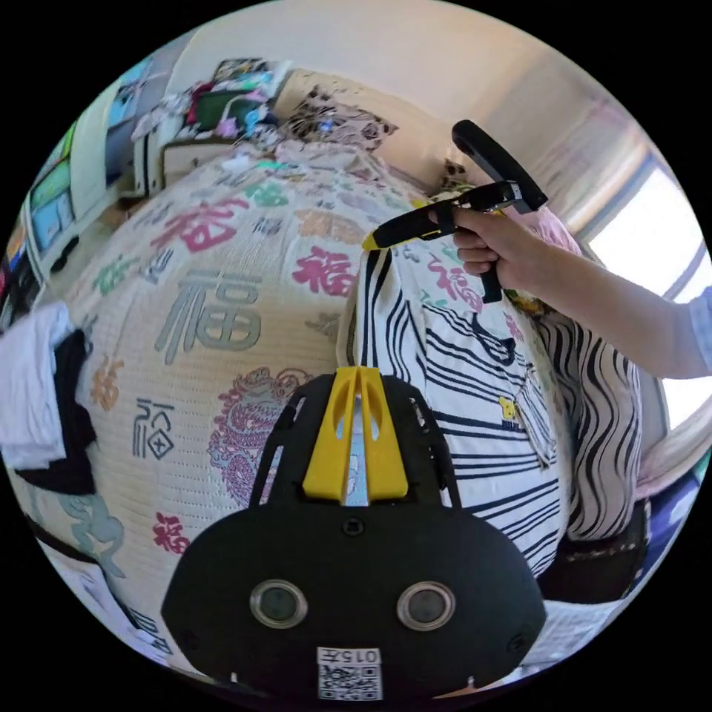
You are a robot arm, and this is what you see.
real distance the point at [380, 460] to the point at [270, 297] - 0.37 meters
closer one (the point at [492, 489], the point at [374, 456]) - The point at [374, 456]
the point at [380, 460] depth from viewpoint - 0.07 meters
